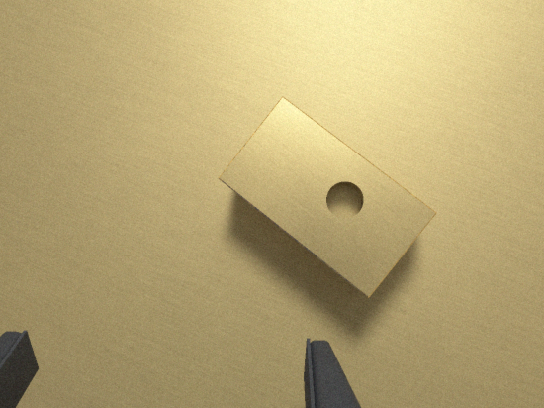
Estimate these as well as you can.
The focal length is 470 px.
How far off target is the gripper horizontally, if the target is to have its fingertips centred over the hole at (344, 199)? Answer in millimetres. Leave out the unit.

78

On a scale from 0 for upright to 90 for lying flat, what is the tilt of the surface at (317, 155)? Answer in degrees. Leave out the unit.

90

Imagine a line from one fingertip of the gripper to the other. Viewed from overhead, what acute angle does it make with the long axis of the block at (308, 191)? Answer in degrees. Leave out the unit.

37

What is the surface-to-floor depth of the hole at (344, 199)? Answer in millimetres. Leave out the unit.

11

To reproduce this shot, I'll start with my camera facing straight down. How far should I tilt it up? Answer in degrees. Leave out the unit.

8

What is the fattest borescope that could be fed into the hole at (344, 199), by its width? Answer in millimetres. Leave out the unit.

14

